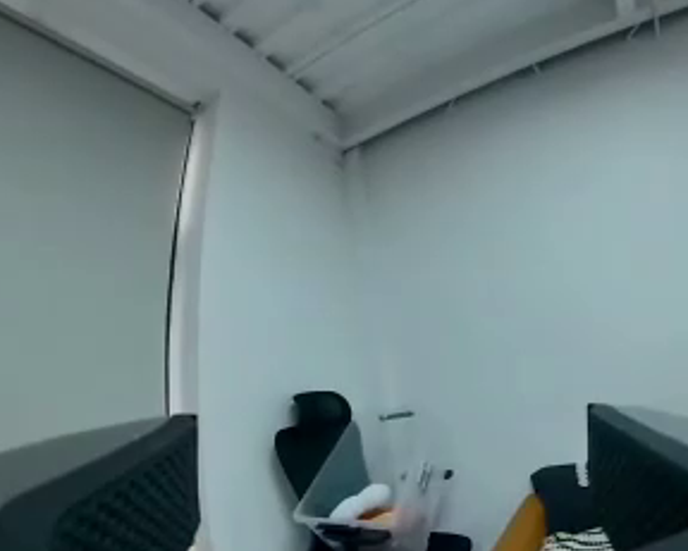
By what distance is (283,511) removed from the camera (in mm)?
1385

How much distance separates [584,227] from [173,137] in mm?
2066

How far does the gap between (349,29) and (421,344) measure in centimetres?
176.4

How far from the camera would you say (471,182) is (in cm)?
190.1

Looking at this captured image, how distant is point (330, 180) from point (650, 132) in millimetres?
1880

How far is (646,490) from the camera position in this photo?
0.230ft

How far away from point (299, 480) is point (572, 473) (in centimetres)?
115.1

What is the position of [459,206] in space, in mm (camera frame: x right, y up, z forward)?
(646, 388, 1921)

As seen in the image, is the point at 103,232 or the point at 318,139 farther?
the point at 318,139

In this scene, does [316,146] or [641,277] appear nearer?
[641,277]

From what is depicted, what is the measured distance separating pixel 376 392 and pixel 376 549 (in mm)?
937

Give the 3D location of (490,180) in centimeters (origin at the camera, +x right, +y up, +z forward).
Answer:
(80.5, 52.7, 183.1)

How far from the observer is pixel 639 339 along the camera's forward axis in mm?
1263

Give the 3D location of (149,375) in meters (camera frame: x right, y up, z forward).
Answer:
(-0.760, -0.394, 1.351)

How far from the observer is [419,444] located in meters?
1.81

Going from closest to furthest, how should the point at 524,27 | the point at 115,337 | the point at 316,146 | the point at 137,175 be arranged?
the point at 115,337 < the point at 137,175 < the point at 524,27 < the point at 316,146

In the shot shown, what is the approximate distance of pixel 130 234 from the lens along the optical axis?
1.42 m

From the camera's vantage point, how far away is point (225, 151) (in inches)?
64.72

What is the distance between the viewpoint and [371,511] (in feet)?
3.85

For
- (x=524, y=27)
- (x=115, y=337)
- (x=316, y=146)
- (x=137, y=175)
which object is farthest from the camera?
(x=316, y=146)

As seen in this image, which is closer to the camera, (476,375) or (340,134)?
(476,375)

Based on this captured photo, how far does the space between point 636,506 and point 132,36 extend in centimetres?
200.8

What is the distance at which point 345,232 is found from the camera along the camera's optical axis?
226.2 cm
